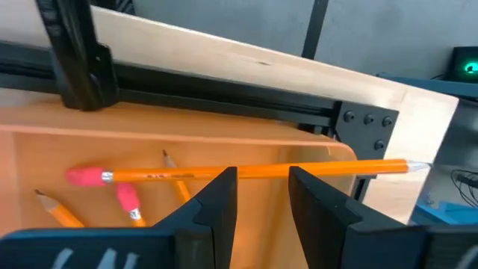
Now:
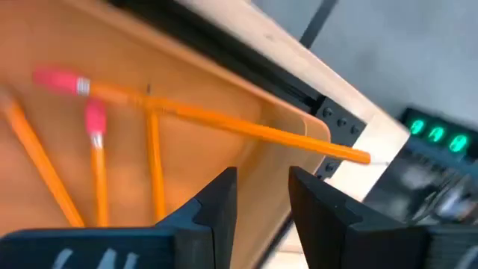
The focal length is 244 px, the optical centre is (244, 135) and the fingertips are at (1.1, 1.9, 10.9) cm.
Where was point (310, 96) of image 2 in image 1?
[324, 107]
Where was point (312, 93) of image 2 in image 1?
[326, 103]
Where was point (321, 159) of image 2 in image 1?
[352, 179]
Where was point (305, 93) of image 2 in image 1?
[319, 105]
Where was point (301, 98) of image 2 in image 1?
[316, 111]
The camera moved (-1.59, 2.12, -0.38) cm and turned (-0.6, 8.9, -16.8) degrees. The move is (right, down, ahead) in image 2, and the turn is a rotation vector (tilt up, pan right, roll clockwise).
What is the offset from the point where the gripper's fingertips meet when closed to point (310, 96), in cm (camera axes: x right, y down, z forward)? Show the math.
Same point in image 1: (324, 107)
Lens distortion: small
Corrected for the turn = (324, 107) rotated by (0.6, -8.9, 16.8) degrees = (289, 124)
Parallax in y = 124 - 96 = 28 px
Pixels from centre = 124 - 135 = -11 px
Depth = (focal length * move down - pixels from centre * move ahead) / parallax = (244 * 2.12 - (-11) * (-0.38)) / 28 = (517.28 - 4.18) / 28 = 513.1 / 28 = 18.3 cm
Right of the camera = (x - centre x) * depth / focal length = (310 - 244) * 18.3 / 244 = 5.0 cm
Down from the camera = (y - centre y) * depth / focal length = (96 - 135) * 18.3 / 244 = -2.9 cm
Offset = (right, down, depth) - fingertips = (5.0, -2.9, 18.3) - (1.1, 1.9, 10.9) = (3.9, -4.8, 7.4) cm
Between the fingers? no
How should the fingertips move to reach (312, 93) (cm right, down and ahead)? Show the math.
Same point in image 1: (326, 103)
Lens distortion: small
Corrected for the turn = (326, 103) rotated by (0.6, -8.9, 16.8) degrees = (292, 120)
Parallax in y = 120 - 93 = 27 px
Pixels from centre = 120 - 135 = -15 px
Depth = (focal length * move down - pixels from centre * move ahead) / parallax = (244 * 2.12 - (-15) * (-0.38)) / 27 = (517.28 - 5.7) / 27 = 511.58 / 27 = 18.9 cm
Right of the camera = (x - centre x) * depth / focal length = (312 - 244) * 18.9 / 244 = 5.3 cm
Down from the camera = (y - centre y) * depth / focal length = (93 - 135) * 18.9 / 244 = -3.3 cm
Offset = (right, down, depth) - fingertips = (5.3, -3.3, 18.9) - (1.1, 1.9, 10.9) = (4.2, -5.2, 8.0) cm
Between the fingers? no
